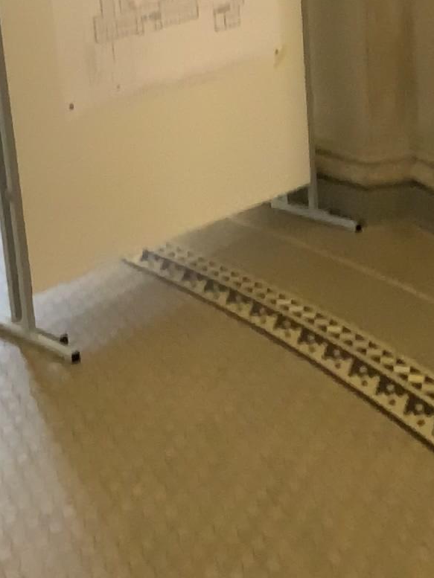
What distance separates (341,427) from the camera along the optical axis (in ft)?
9.70

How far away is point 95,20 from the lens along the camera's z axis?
3.40m

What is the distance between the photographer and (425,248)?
398 centimetres

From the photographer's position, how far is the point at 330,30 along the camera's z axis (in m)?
4.10

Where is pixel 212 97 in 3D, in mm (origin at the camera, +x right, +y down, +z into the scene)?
(-15, -618, 3855)

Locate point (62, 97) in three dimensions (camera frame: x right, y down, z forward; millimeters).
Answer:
(-440, -540, 3379)

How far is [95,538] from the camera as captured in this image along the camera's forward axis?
103 inches

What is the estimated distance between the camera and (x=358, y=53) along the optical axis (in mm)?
4061

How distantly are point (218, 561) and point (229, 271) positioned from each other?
152 cm

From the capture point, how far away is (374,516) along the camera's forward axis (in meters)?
2.61

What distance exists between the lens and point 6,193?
343 centimetres

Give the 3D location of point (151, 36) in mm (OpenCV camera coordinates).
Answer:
(-202, -764, 3590)

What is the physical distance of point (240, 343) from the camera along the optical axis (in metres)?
3.44
